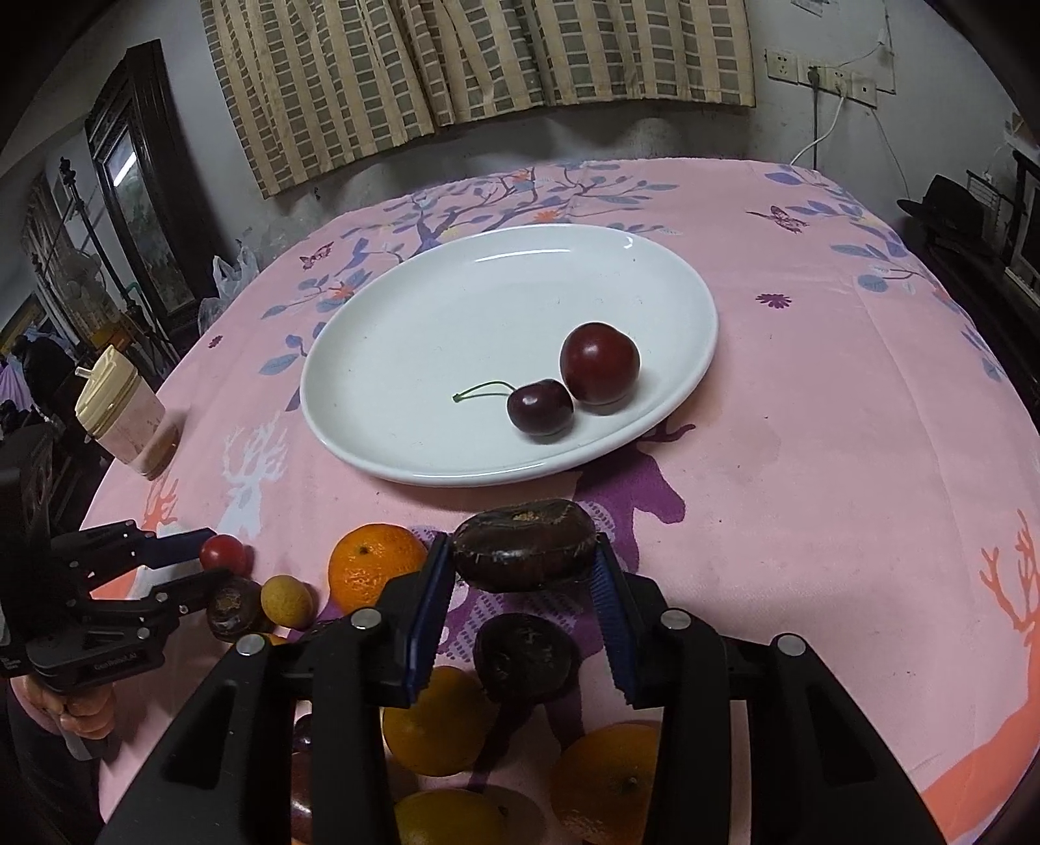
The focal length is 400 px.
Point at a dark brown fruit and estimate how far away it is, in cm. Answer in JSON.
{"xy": [597, 356], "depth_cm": 17.6}
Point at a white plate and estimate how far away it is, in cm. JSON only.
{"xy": [485, 306], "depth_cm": 28.3}
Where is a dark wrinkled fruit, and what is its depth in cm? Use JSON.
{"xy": [525, 546], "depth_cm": 10.6}
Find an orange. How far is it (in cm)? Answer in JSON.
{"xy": [377, 552], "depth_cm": 14.2}
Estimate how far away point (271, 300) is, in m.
0.429
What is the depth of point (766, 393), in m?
0.183
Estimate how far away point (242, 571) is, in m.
0.183
